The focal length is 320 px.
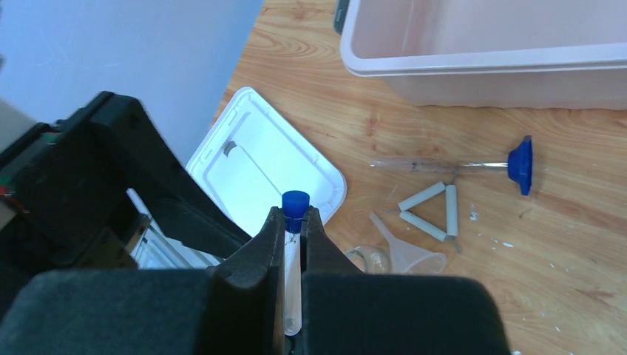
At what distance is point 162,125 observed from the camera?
1.952ft

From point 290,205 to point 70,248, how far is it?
10.1 cm

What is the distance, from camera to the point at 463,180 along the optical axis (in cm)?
34.9

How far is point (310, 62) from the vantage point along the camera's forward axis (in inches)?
19.88

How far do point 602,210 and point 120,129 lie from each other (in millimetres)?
377

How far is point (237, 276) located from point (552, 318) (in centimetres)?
33.4

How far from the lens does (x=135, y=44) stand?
50.8 centimetres

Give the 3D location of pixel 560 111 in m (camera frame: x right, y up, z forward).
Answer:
(0.249, 0.064, 0.313)

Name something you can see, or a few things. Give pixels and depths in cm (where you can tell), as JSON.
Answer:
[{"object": "pink bin", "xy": [481, 52]}, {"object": "clear funnel", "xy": [407, 252]}, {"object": "bench", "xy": [563, 245], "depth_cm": 29.1}, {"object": "white lid", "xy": [262, 174], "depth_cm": 50.7}, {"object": "small clear cup", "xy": [370, 257]}, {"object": "blue-capped tube", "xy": [293, 267]}]

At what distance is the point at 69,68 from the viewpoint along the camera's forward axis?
45.7cm

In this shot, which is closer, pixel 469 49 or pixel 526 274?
pixel 526 274

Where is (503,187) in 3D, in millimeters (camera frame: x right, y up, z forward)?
(199, -12, 327)

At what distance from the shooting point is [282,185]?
48.1 centimetres

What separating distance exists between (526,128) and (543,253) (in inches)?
4.96

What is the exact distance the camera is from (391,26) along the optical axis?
34.4cm

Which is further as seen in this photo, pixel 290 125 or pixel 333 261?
pixel 290 125

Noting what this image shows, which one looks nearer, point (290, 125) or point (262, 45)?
point (290, 125)

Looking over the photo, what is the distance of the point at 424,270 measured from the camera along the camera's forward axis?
1.107 ft
